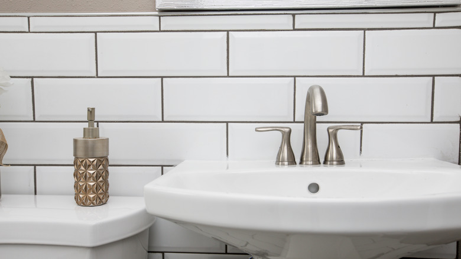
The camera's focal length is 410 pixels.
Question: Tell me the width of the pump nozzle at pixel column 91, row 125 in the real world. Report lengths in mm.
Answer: ~31 mm.

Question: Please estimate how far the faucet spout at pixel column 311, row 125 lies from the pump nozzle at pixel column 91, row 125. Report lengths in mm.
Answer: ~451 mm.

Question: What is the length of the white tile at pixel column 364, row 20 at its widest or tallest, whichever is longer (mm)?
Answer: ~303 mm.

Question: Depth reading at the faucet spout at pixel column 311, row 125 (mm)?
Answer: ~856 mm.

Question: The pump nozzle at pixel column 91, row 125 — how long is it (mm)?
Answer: ~60 mm.

